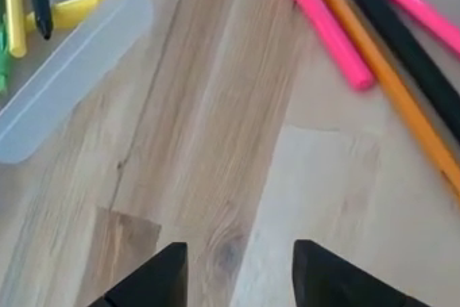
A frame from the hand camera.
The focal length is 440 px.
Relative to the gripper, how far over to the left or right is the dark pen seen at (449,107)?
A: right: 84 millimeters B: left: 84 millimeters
A
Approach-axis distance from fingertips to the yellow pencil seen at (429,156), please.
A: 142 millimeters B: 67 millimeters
B
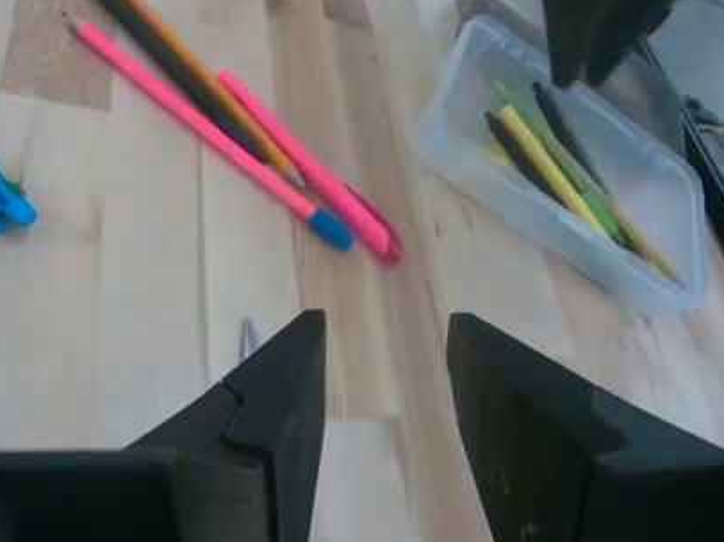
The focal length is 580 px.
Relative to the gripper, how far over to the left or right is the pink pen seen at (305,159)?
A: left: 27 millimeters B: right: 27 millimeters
A
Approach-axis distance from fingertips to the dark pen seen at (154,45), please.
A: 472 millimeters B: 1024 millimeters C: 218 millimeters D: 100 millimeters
C
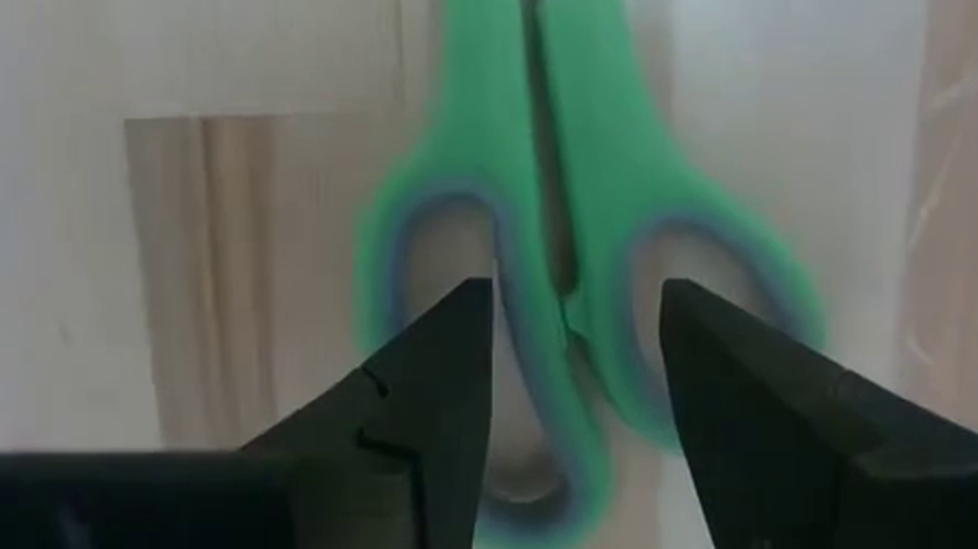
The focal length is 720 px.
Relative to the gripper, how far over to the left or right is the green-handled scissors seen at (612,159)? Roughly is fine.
Right: 6 millimeters
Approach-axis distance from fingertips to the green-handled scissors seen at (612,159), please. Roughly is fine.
14 millimeters
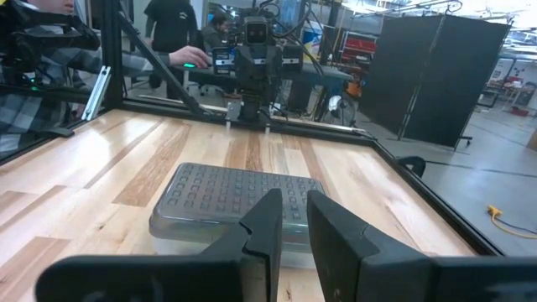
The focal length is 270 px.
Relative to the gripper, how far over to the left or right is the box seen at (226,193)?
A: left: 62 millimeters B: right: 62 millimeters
A
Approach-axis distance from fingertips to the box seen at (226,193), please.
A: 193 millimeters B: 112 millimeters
A
